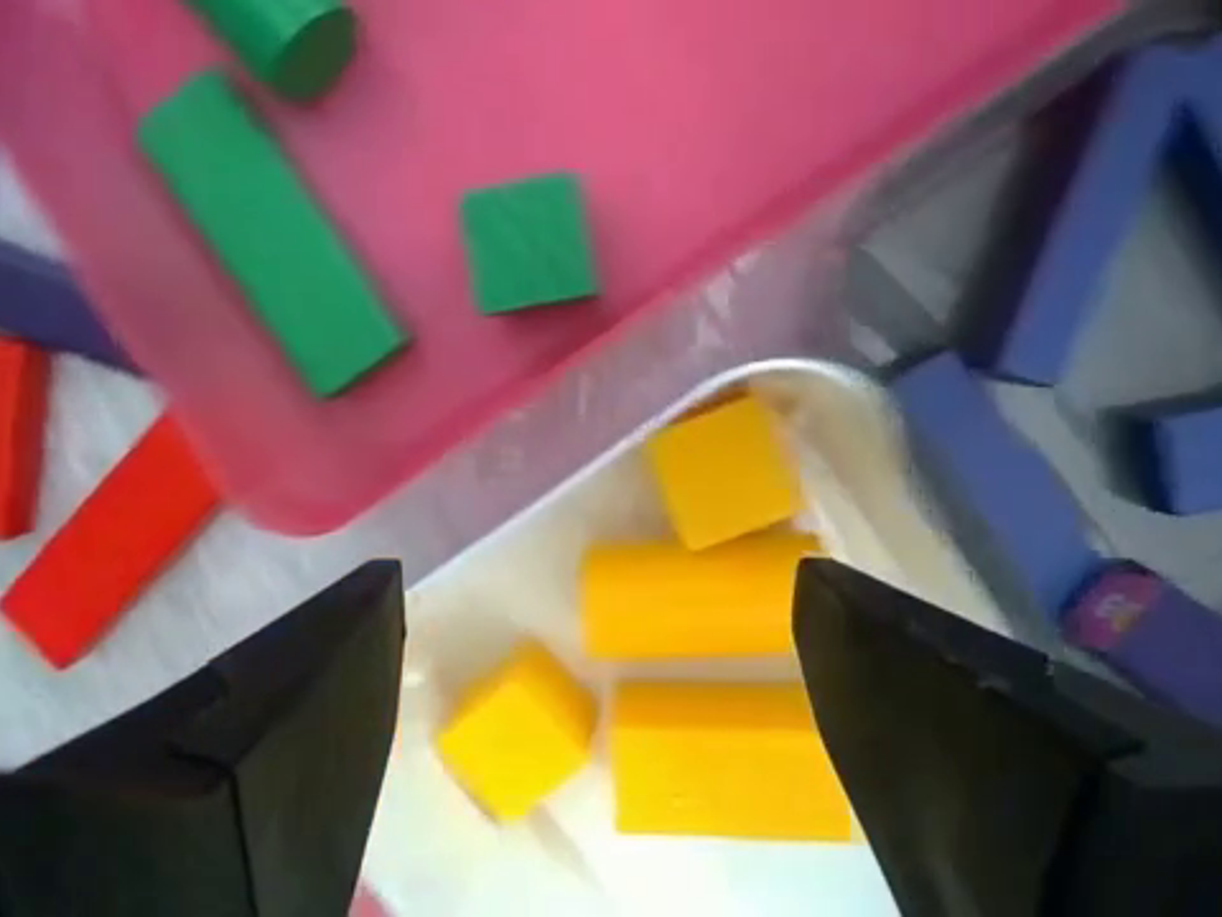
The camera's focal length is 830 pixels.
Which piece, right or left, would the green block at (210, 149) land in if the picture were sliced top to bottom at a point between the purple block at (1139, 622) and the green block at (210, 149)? Left
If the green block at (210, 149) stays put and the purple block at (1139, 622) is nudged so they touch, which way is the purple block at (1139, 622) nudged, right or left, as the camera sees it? Left
